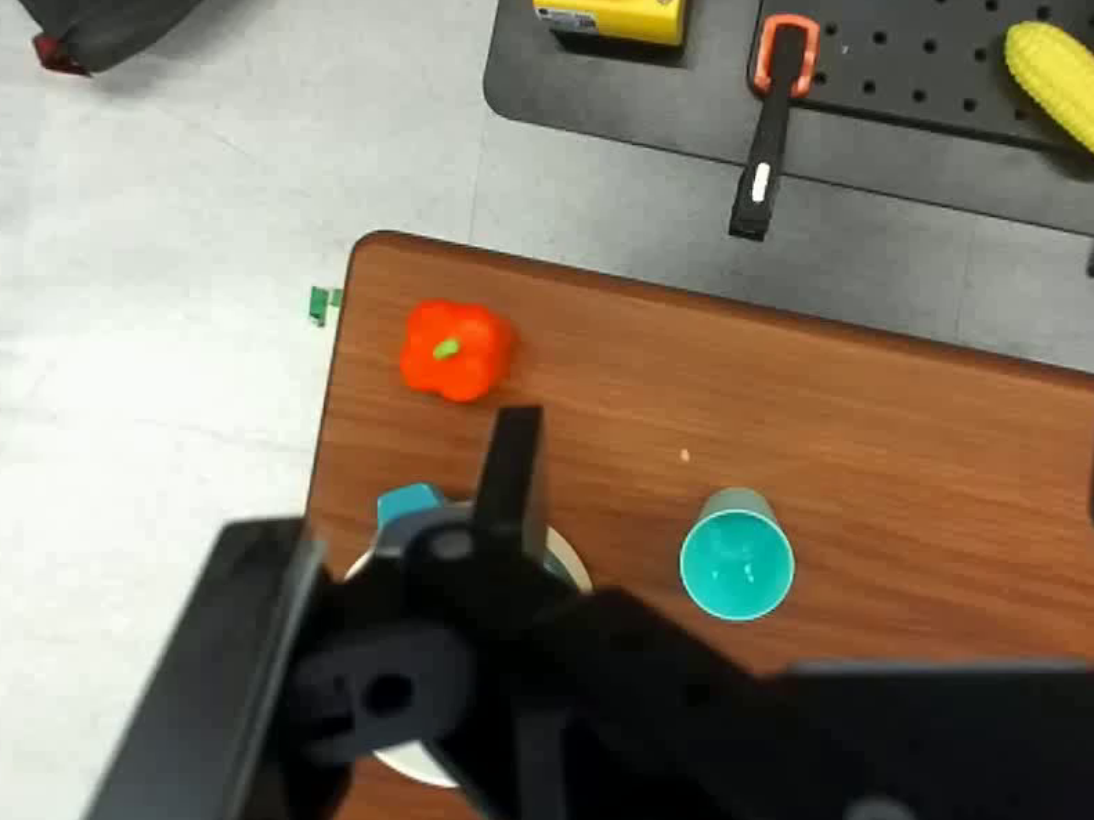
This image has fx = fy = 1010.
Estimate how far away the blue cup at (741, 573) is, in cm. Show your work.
Actual size ≈ 5.3 cm
Edge pixels: (704, 507), (764, 613)
Size in pixels = sqrt((764 - 704)^2 + (613 - 507)^2) = 122 px
Depth = focal length * actual size / size in pixels = 1010 * 5.3 / 122 = 43.9 cm
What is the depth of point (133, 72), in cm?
131.1
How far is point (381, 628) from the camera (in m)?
0.11
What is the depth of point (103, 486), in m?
1.37
